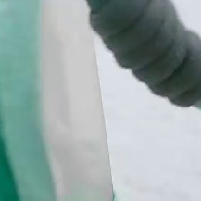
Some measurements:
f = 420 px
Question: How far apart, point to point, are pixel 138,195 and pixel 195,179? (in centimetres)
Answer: 4 centimetres.

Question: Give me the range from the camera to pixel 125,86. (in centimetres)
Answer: 33 centimetres.

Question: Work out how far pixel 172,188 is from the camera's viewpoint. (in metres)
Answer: 0.27 metres.

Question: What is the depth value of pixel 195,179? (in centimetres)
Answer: 27 centimetres.

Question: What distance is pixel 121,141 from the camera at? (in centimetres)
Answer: 30 centimetres.

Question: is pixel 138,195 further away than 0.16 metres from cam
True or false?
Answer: True.

